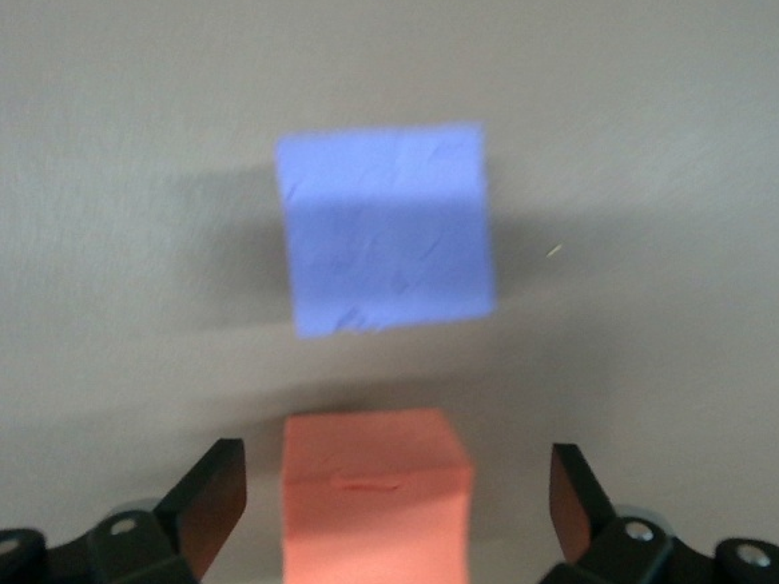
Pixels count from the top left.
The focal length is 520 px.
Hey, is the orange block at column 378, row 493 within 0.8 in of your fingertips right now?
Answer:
Yes
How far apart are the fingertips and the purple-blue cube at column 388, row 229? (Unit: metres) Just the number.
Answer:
0.077
